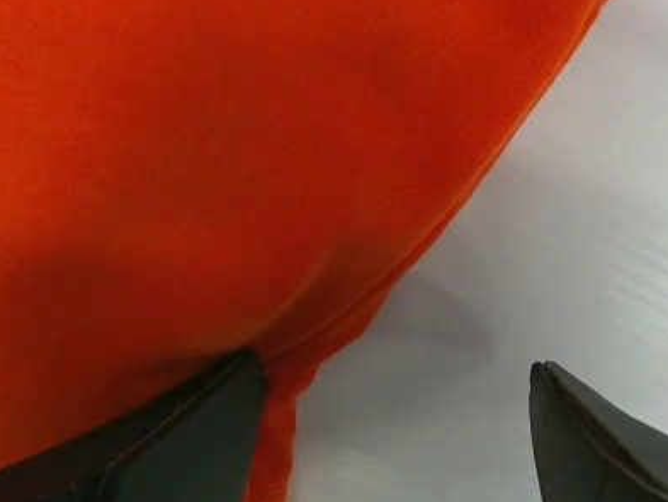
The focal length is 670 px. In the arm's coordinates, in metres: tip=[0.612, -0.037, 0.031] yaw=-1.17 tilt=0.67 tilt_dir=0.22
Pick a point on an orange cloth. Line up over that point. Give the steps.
Orange cloth: pixel (131, 104)
Going straight down, the gripper lands at: (387, 360)
Gap right in the picture ~ -0.048 m
Gap up in the picture ~ 0.057 m
Picture right, in the arm's axes = (cos(yaw), sin(yaw)) = (cos(-1.17), sin(-1.17)) = (0.390, -0.921)
Picture up, in the arm's axes = (-sin(yaw), cos(yaw)) = (0.921, 0.390)
Move = gap right * picture right + gap up * picture up = -0.048 * (0.390, -0.921) + 0.057 * (0.921, 0.390) = (0.034, 0.066) m
Target = tip + move = (0.612, -0.037) + (0.034, 0.066) = (0.646, 0.029) m
Distance to move = sqrt(0.034**2 + 0.066**2) = 0.074 m
Lined up already (within 0.02 m)? 0.074 >= 0.02, so no
